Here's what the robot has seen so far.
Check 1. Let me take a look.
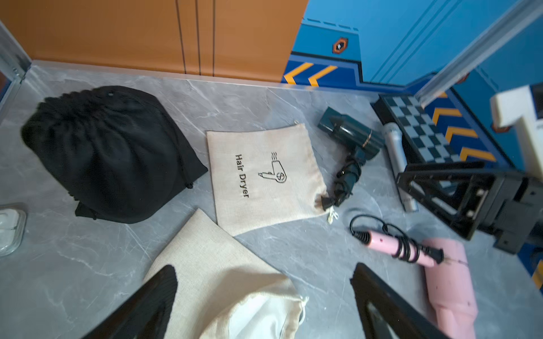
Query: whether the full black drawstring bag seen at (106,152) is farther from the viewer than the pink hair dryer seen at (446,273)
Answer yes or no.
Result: No
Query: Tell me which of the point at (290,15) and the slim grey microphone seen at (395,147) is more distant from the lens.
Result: Of the point at (290,15) and the slim grey microphone seen at (395,147), the one sitting further away is the slim grey microphone seen at (395,147).
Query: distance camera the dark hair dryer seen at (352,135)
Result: The z-distance from the camera to the dark hair dryer seen at (352,135) is 46.1 centimeters.
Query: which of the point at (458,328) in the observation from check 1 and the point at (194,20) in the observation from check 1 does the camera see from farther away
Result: Comparing the point at (194,20) in the observation from check 1 and the point at (458,328) in the observation from check 1, the more distant object is the point at (194,20) in the observation from check 1.
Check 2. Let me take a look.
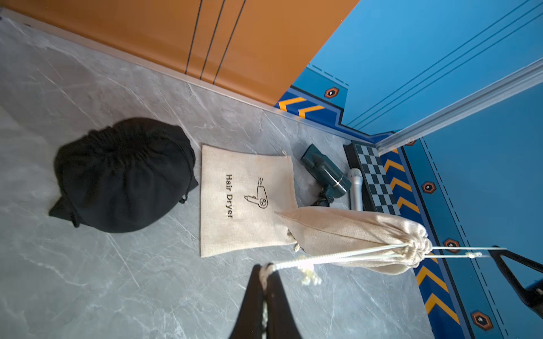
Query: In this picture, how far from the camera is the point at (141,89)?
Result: The distance from the camera to the point at (141,89) comes out to 40.4 centimeters.
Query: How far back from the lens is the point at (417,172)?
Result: The estimated depth of the point at (417,172) from the camera is 77.4 centimeters.
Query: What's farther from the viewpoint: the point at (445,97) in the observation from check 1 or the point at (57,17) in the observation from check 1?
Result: Between the point at (445,97) in the observation from check 1 and the point at (57,17) in the observation from check 1, the object deeper in the scene is the point at (445,97) in the observation from check 1.
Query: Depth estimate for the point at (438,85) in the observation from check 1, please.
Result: Relative to the camera, the point at (438,85) in the observation from check 1 sits at a depth of 68.8 centimeters.
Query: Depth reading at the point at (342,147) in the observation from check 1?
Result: The camera is separated from the point at (342,147) in the observation from check 1 by 50.6 centimeters.
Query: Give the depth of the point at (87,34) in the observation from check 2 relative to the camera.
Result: The point at (87,34) in the observation from check 2 is at a depth of 40.2 centimeters.
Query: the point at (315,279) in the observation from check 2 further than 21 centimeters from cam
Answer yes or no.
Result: Yes
